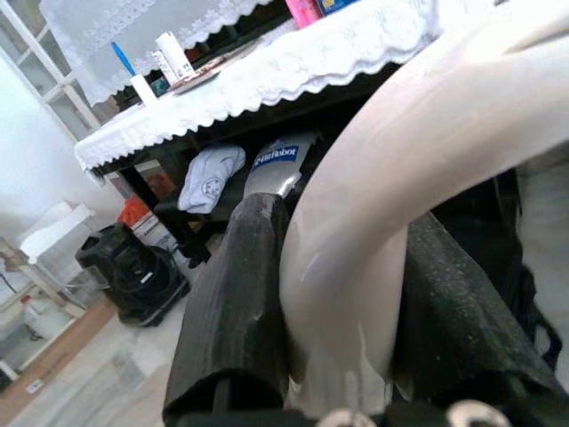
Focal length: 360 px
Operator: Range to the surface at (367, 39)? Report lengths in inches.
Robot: About 26 in
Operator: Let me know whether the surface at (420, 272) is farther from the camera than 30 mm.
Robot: Yes
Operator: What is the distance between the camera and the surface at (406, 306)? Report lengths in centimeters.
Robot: About 6 cm
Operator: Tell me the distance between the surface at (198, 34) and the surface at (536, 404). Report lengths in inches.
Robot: About 50 in
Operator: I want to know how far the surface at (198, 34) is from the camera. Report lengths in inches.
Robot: About 44 in
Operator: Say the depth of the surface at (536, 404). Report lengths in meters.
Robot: About 0.05 m
